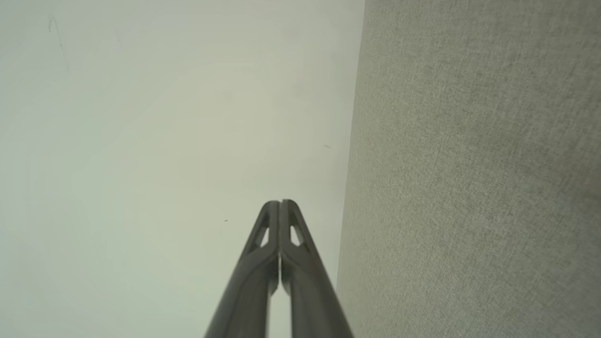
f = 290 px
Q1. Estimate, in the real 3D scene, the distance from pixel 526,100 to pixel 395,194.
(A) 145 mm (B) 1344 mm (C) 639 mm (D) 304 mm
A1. A

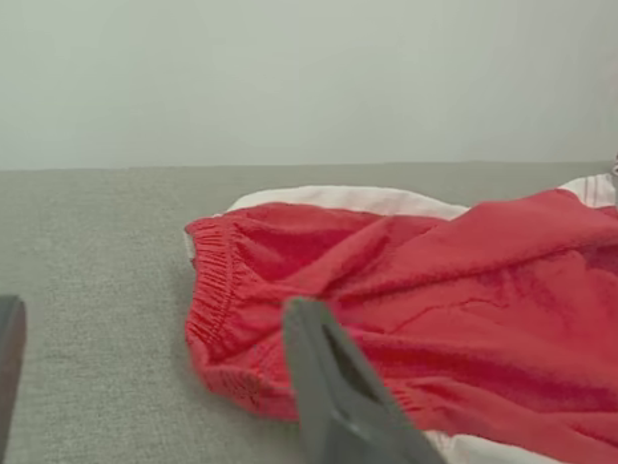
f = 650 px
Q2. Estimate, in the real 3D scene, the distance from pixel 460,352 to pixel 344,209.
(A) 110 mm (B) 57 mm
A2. A

